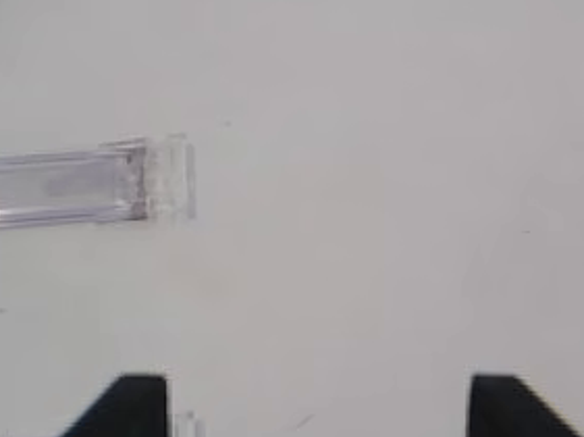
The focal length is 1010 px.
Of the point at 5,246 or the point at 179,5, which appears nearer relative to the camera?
the point at 5,246

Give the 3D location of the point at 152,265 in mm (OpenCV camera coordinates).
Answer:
(-45, 15, 330)

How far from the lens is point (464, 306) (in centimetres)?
32.6

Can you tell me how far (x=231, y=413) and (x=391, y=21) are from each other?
0.179 metres

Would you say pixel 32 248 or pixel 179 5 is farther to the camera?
pixel 179 5

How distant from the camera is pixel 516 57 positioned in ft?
1.294

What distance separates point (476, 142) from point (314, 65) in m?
0.069

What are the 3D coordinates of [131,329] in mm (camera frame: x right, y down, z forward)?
(-50, 35, 317)

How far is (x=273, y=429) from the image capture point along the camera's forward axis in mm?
299

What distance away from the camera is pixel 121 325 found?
1.041ft

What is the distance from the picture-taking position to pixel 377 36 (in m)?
0.398

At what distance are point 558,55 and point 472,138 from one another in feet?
0.192

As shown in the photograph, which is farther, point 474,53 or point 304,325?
point 474,53

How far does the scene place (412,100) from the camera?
37.8 cm

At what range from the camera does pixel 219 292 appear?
1.067 feet

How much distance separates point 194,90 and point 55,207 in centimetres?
7.1

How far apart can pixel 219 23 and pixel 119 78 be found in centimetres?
4.7

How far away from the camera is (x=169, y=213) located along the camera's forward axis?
13.48 inches

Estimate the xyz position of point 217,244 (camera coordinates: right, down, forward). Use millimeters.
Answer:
(-25, 9, 336)

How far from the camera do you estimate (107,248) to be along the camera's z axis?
333 millimetres

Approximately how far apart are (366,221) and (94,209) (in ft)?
0.301
